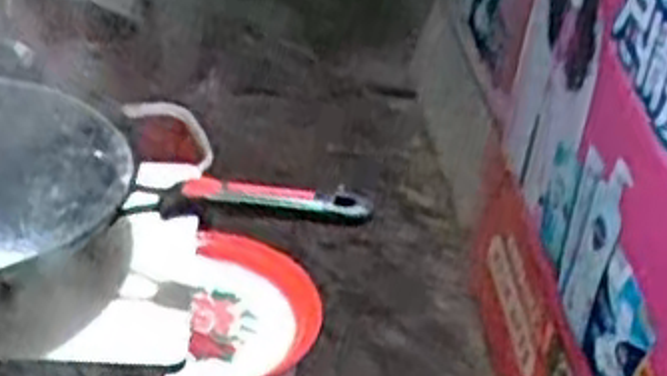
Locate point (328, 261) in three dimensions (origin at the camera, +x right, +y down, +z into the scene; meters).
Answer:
(-0.010, 0.136, 2.163)

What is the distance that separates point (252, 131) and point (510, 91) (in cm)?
82.5

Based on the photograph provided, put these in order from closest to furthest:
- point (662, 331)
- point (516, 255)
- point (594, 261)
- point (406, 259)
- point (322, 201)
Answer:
1. point (322, 201)
2. point (662, 331)
3. point (594, 261)
4. point (516, 255)
5. point (406, 259)

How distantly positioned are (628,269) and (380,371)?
60.5cm

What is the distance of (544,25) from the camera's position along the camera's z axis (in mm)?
2091

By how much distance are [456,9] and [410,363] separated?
3.033 ft

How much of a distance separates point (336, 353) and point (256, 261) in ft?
1.411

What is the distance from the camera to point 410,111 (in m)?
2.574

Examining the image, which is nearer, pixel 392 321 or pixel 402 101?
pixel 392 321

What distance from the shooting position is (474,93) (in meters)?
2.379

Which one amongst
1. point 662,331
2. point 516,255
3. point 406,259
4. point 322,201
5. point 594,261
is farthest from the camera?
point 406,259

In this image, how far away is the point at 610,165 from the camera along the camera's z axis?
64.63 inches

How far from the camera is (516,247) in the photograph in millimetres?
1978

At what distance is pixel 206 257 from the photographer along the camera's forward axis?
5.216 ft

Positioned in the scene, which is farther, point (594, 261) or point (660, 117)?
point (594, 261)

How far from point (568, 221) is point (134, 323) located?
1.012 metres

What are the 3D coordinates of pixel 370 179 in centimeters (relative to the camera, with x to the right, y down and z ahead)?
(8.2, -2.0, 263.6)

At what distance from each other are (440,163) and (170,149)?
55.5 centimetres

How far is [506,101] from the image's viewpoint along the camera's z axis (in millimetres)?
2142

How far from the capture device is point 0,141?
0.938m

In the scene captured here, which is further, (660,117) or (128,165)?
(660,117)

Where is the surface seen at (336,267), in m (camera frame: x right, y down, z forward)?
(0.005, 0.148, 2.173)

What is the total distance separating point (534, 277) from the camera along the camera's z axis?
1899mm
